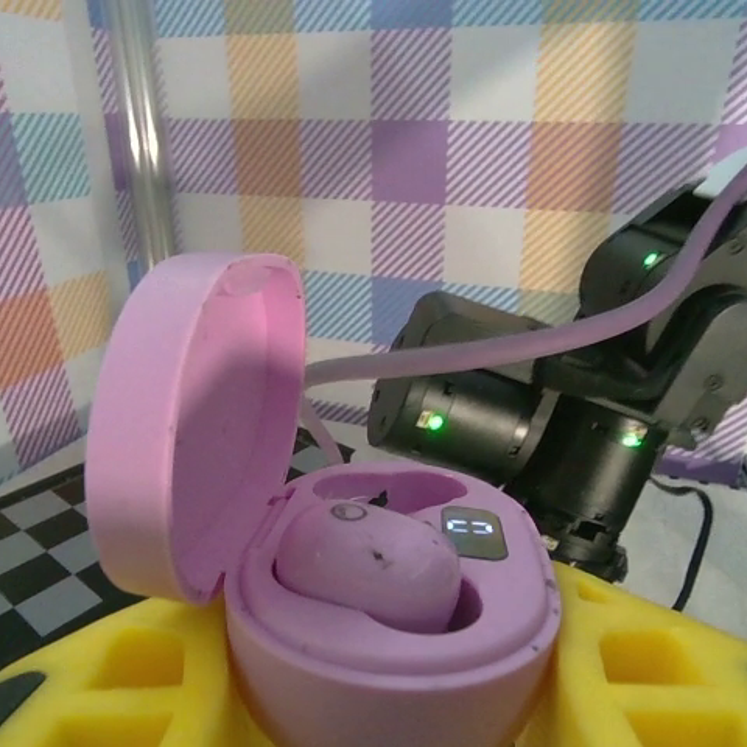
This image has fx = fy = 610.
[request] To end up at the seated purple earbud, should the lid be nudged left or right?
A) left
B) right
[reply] B
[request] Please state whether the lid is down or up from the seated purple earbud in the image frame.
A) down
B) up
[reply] B
